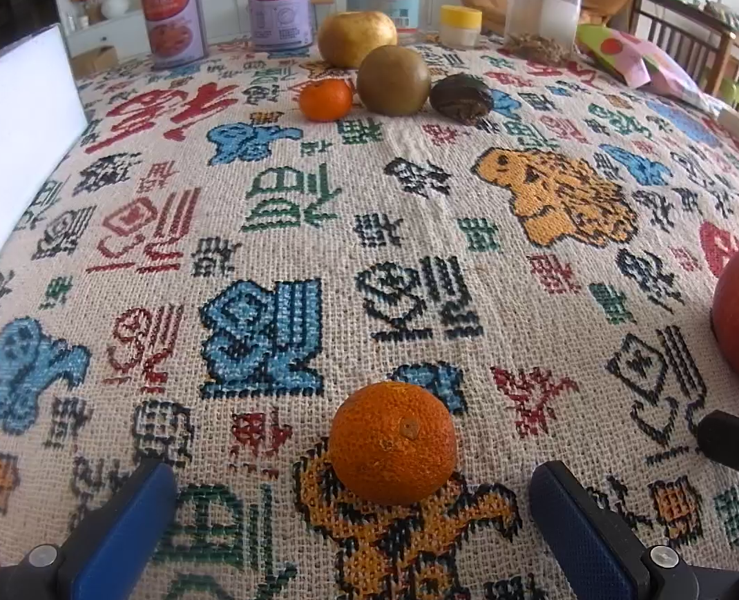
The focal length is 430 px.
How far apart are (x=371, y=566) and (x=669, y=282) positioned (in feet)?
0.584

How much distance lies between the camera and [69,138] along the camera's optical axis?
0.252m

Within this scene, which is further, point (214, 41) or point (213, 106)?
point (214, 41)

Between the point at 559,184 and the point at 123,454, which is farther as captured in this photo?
the point at 559,184

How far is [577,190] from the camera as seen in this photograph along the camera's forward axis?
0.211m

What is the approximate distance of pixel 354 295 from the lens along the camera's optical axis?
0.501 ft

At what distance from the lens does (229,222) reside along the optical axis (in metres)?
0.181

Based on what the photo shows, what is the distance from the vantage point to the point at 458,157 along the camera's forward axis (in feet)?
0.740

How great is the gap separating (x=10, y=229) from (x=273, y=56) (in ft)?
0.937

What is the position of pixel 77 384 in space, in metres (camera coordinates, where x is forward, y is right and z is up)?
(0.123, -0.103, -0.027)

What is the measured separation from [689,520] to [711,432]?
3.1cm

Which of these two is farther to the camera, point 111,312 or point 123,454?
point 111,312

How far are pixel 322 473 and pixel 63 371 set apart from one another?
0.342ft

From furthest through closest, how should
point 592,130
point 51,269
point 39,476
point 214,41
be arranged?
point 214,41
point 592,130
point 51,269
point 39,476

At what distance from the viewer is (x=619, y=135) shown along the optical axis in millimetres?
273

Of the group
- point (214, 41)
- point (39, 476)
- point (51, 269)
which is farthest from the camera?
point (214, 41)

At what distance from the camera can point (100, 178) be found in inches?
8.53

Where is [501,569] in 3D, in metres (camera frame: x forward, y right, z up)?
(0.090, 0.035, -0.068)

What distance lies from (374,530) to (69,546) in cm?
7.4

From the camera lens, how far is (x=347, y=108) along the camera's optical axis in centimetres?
24.8

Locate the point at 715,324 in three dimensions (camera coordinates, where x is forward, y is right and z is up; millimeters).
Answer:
(146, 156, -6)

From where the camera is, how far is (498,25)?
1528 millimetres

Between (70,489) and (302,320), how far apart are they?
0.097m
